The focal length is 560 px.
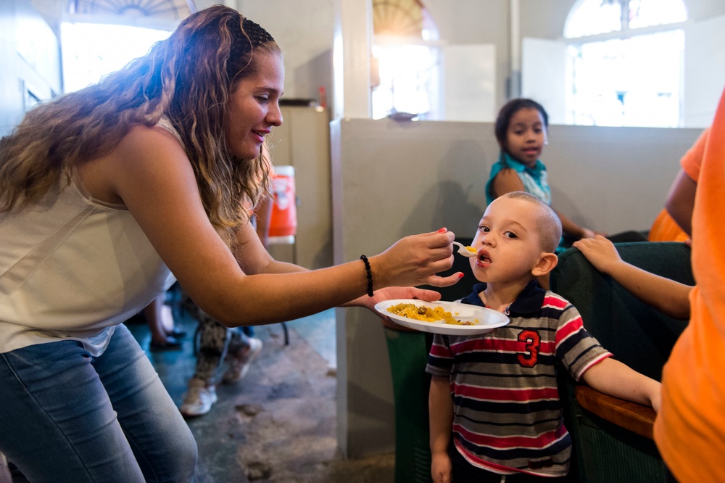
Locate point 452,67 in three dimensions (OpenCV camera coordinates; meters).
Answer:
(1.04, -2.01, 6.47)

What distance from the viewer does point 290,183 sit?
4.93m

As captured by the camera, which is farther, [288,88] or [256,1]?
[288,88]

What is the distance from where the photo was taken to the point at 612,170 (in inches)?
109

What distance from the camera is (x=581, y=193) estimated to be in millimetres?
2721

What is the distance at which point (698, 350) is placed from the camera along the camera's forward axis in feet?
2.33

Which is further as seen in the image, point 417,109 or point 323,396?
point 417,109

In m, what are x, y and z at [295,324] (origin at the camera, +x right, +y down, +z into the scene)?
(-0.61, 0.75, 5.07)

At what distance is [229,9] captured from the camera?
1177mm

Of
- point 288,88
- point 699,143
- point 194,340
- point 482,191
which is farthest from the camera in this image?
point 288,88

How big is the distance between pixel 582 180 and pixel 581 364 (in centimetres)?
170

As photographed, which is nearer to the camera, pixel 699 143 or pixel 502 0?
pixel 699 143

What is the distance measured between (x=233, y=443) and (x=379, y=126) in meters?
1.54

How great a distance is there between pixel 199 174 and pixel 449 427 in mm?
875

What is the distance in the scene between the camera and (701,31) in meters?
5.79

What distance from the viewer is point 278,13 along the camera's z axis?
6047 millimetres

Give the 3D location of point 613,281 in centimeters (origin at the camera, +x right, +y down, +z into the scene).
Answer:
(66, 10, 147)

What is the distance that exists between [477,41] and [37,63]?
205 inches

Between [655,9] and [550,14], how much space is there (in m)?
1.16

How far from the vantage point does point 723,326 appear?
0.67m

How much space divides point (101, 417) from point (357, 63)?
69.1 inches

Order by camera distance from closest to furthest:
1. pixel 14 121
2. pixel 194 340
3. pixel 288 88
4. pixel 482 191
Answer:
pixel 14 121
pixel 482 191
pixel 194 340
pixel 288 88

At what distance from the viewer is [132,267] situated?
1.09 m
